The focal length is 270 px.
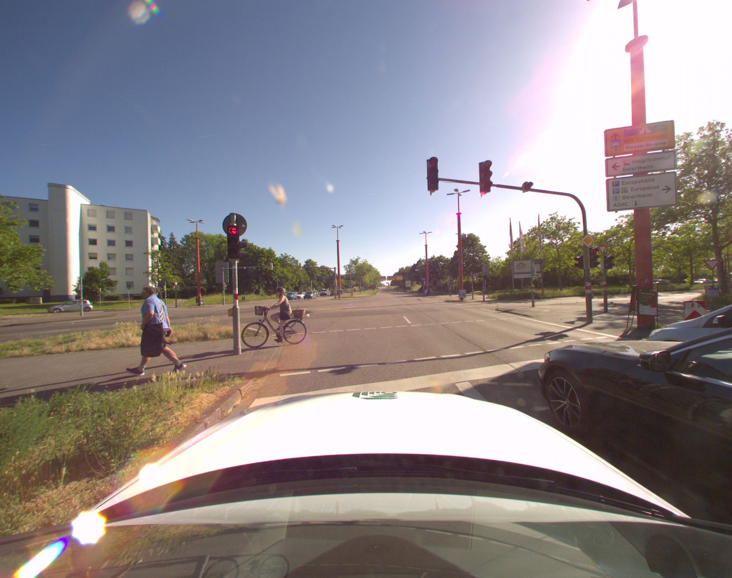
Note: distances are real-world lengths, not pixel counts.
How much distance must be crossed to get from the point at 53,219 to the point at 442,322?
68878 mm

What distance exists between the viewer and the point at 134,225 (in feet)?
184

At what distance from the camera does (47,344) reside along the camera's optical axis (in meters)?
8.70

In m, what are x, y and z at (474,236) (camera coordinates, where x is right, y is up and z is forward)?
(24.65, 11.93, 65.25)

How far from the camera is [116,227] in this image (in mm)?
54566

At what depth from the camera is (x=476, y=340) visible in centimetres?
801

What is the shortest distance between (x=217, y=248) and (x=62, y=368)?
272 ft

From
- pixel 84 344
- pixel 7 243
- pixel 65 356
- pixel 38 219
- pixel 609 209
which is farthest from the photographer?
pixel 38 219

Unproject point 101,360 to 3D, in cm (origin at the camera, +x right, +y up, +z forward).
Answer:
(-665, -177, 677)

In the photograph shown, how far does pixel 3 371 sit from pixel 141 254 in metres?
64.5

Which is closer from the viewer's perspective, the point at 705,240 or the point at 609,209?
the point at 609,209

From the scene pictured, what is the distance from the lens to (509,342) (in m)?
7.67

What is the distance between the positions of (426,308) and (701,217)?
96.3 ft

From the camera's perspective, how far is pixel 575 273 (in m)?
62.5

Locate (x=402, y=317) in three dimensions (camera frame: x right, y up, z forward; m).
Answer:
(1.69, -1.60, 14.86)

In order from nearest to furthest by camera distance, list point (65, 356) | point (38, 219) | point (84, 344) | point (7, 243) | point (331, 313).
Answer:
1. point (65, 356)
2. point (84, 344)
3. point (331, 313)
4. point (7, 243)
5. point (38, 219)

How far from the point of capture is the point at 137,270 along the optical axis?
5608 cm

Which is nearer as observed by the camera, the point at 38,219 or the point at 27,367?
the point at 27,367

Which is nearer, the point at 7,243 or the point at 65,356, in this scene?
the point at 65,356

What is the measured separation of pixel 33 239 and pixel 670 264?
14251cm

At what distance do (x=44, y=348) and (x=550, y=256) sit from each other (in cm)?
4451

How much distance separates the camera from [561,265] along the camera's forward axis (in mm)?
37053

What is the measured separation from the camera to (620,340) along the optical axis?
9.59 feet
